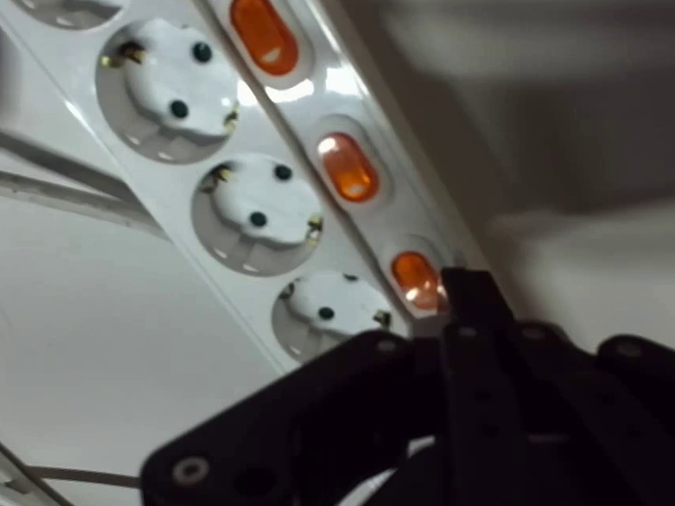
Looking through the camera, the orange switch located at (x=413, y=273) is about 17 centimetres away.
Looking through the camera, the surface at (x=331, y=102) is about 15 centimetres away.
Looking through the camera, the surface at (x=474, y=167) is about 20 centimetres away.
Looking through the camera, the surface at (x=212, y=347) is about 25 centimetres away.
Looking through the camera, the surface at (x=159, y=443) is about 28 centimetres away.
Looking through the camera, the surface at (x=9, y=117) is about 21 centimetres away.
